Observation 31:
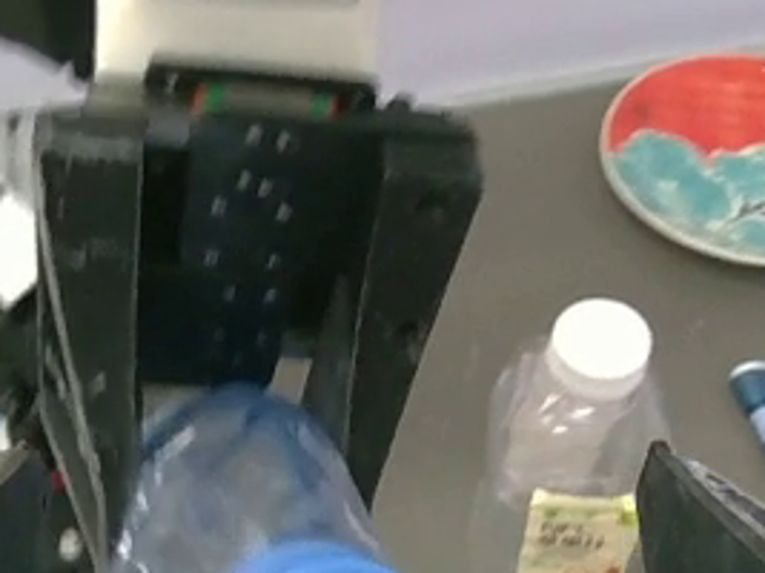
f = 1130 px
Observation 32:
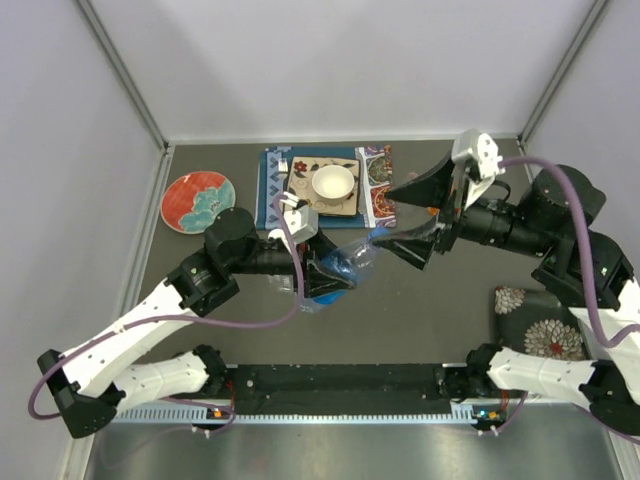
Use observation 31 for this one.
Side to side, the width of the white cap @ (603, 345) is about 0.040 m.
